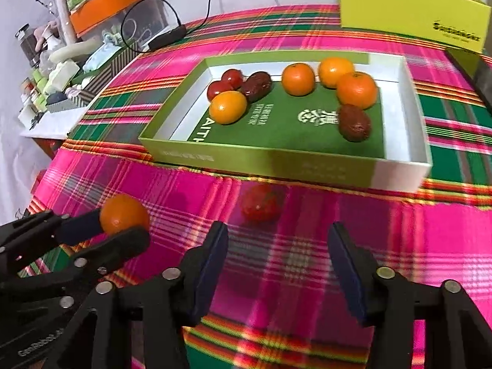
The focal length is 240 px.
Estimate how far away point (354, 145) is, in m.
0.194
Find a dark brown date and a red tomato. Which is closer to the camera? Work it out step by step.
Dark brown date: pixel (256, 86), depth ~ 24.0 cm
Red tomato: pixel (261, 205), depth ~ 15.7 cm
Depths: 15.7 < 24.0
Closer: red tomato
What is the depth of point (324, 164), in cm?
15.8
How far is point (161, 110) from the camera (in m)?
0.225
